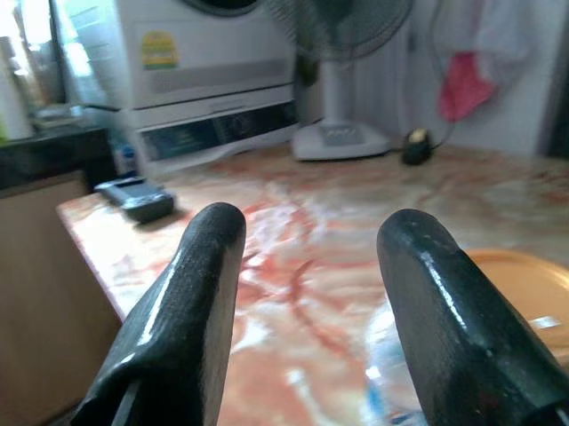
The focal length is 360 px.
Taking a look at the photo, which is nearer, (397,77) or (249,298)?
(249,298)

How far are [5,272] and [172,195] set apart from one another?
1.836ft

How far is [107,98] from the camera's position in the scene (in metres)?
0.972

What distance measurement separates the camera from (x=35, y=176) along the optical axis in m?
0.859

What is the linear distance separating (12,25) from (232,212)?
107.5 cm

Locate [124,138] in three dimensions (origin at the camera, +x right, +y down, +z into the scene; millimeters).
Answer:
(-442, -197, 960)

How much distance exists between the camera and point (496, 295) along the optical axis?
2.55 inches

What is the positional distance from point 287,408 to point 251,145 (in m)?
0.901

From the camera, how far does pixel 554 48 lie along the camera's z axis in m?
0.783

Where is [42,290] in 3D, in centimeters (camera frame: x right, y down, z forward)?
(-63.5, 20.5, 91.7)

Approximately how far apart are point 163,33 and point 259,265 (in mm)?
682

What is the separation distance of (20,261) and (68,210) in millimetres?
322

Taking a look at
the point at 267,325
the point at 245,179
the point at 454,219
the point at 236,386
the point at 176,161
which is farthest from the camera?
the point at 176,161

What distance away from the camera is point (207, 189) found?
73.6 cm

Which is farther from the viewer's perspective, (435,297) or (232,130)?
(232,130)

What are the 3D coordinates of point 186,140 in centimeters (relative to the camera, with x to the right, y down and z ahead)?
(-27.6, -19.1, 96.9)

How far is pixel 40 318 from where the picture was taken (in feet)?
3.048

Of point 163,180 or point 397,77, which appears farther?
point 397,77

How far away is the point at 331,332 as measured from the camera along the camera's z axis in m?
0.349

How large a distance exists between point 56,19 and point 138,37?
220mm

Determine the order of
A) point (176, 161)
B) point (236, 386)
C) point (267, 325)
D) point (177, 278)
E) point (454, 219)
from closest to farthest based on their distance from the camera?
point (177, 278), point (236, 386), point (267, 325), point (454, 219), point (176, 161)

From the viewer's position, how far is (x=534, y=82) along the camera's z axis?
0.821 metres

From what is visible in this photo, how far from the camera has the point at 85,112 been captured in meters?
1.122
